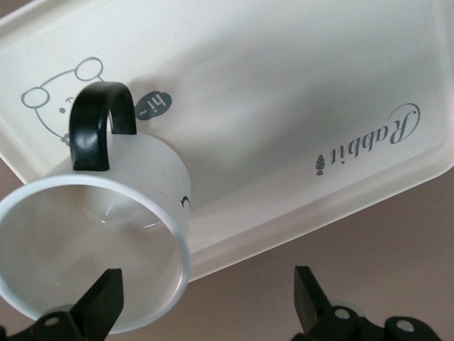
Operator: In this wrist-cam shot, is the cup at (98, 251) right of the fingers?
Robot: No
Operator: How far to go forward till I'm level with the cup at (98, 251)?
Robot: 1.3 in
